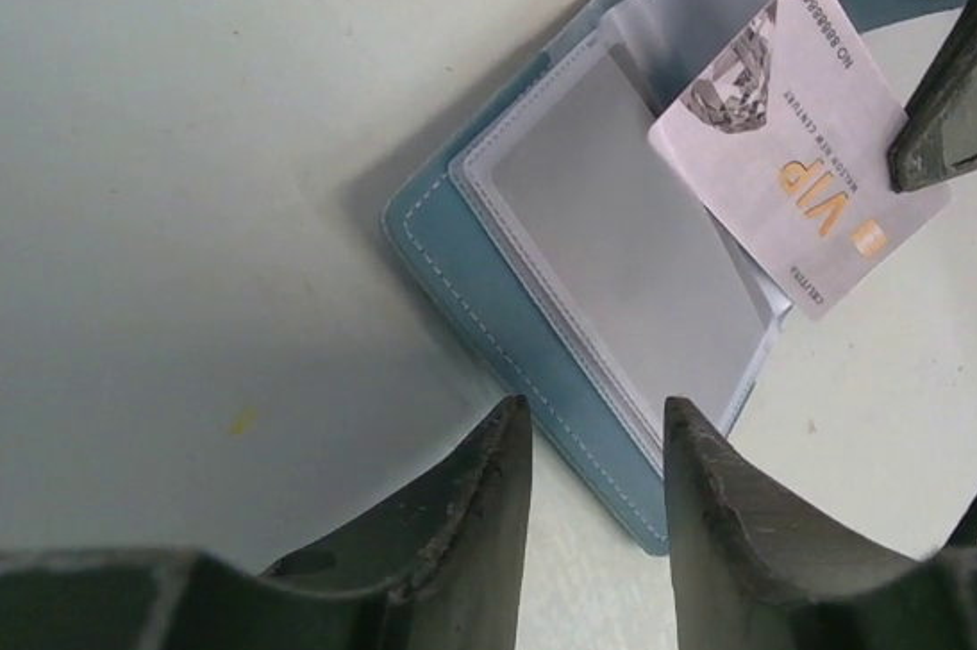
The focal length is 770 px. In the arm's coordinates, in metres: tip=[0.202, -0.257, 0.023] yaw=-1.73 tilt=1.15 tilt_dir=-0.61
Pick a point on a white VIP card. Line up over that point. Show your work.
White VIP card: at (790, 141)
Going straight down, the gripper lands at: (557, 413)
Error right in the picture ≈ 0.058 m
Error up in the picture ≈ 0.065 m
Picture right, in the arm's axes = (cos(yaw), sin(yaw)) = (cos(-1.73), sin(-1.73)) = (-0.159, -0.987)
Picture up, in the arm's axes = (-sin(yaw), cos(yaw)) = (0.987, -0.159)
Move = error right · picture right + error up · picture up = 0.058 · (-0.159, -0.987) + 0.065 · (0.987, -0.159) = (0.055, -0.068) m
Goal = tip + move = (0.202, -0.257) + (0.055, -0.068) = (0.257, -0.325) m
Length of the move = √(0.055² + (-0.068)²) = 0.087 m
Lined up before moving (within 0.02 m)? 0.087 ≥ 0.02, so no
